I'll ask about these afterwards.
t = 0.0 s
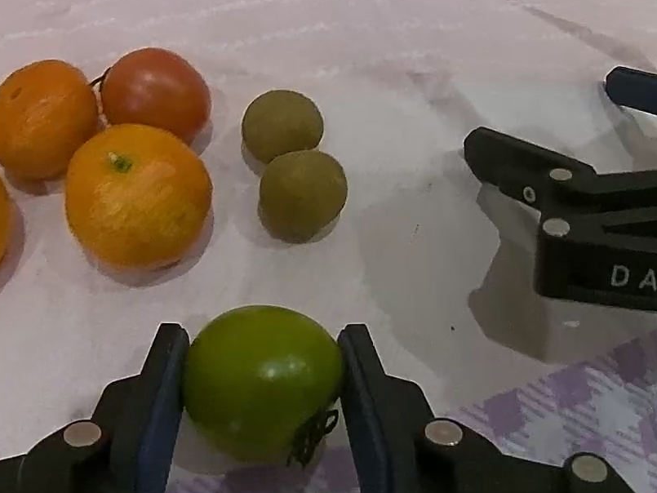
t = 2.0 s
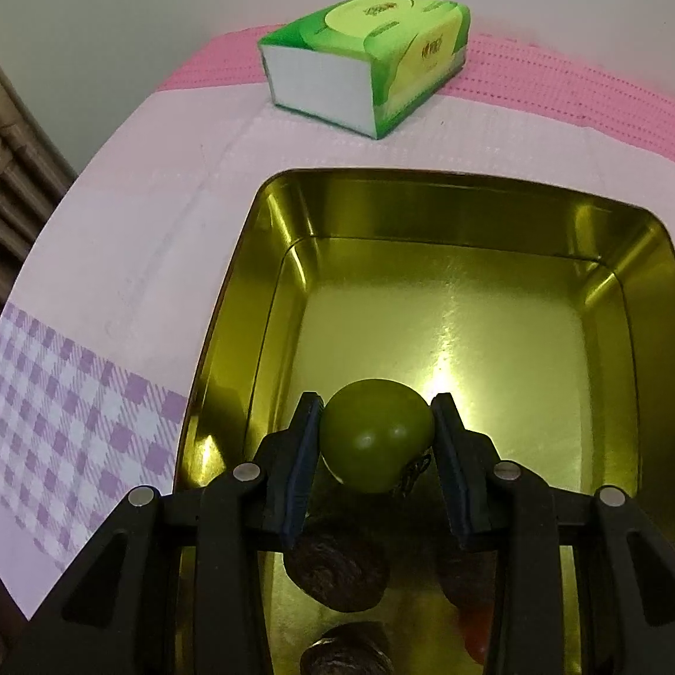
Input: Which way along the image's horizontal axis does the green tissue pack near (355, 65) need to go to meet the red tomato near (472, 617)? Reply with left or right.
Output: right
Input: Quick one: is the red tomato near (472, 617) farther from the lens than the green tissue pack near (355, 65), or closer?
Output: closer
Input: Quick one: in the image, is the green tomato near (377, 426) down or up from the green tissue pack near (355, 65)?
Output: down
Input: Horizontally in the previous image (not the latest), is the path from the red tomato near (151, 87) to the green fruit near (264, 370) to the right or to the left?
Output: right
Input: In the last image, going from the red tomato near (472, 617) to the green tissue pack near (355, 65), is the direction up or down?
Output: up
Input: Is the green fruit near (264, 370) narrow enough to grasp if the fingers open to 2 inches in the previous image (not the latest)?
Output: yep
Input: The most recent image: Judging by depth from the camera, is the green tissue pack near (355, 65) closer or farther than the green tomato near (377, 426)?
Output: farther
